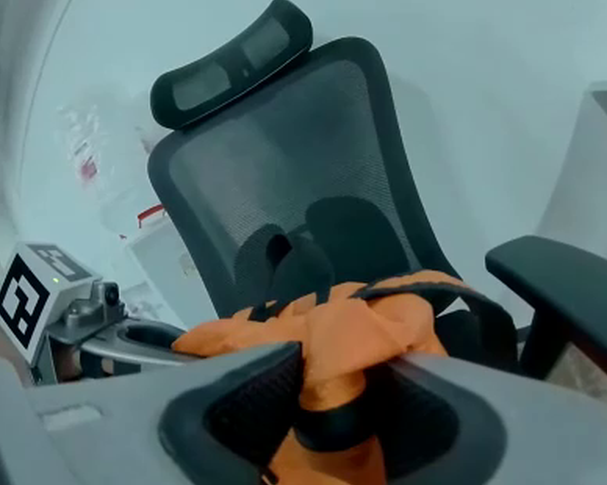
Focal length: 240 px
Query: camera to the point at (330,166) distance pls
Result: It's roughly 44.3 cm from the lens.
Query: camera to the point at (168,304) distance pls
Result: It's roughly 60.0 cm from the lens.
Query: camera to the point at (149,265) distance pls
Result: It's roughly 57.6 cm from the lens.
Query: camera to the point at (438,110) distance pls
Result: It's roughly 43.6 cm from the lens.
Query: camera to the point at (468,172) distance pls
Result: It's roughly 47.2 cm from the lens.
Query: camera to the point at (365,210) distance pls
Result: It's roughly 40.4 cm from the lens.
